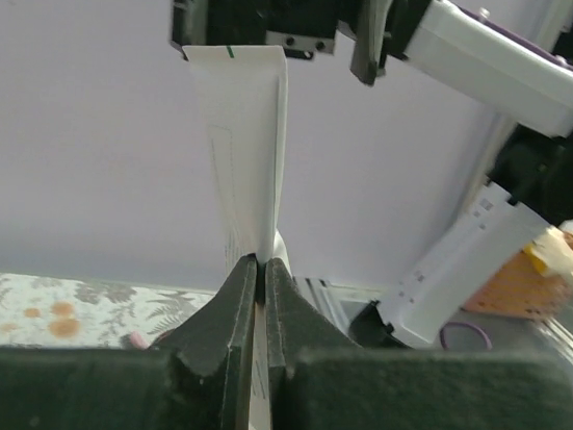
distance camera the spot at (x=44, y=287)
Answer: 65.7 cm
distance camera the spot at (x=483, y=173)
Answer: 83.0 cm
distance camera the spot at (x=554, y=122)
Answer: 41.7 cm
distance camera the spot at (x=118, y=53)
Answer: 64.0 cm
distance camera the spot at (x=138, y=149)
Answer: 70.4 cm
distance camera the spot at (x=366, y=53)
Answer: 23.5 cm
